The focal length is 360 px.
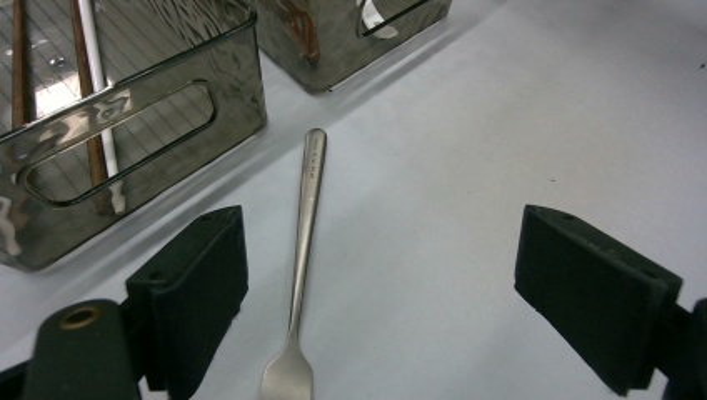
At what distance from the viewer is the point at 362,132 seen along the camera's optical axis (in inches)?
9.29

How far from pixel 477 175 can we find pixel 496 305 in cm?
8.1

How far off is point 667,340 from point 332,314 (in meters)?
0.138

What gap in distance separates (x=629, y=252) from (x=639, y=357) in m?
0.019

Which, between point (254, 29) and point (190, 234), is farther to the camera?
point (254, 29)

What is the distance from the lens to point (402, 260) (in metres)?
0.198

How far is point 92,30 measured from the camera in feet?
0.815

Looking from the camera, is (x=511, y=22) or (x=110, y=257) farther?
(x=511, y=22)

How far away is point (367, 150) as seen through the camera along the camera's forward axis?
230 millimetres

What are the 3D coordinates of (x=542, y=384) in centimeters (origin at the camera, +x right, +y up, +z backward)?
(9.3, -9.0, -17.5)

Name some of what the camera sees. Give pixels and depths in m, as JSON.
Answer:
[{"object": "small metal fork", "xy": [302, 267], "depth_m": 0.189}]

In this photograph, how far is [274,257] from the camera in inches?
7.58

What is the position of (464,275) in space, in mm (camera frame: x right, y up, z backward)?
(61, -41, -197)

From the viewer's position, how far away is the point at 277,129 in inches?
9.10

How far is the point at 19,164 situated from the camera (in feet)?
0.431

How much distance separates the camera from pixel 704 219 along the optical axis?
23.0 cm

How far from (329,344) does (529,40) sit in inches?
11.12

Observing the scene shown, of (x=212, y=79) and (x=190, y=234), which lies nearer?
(x=190, y=234)
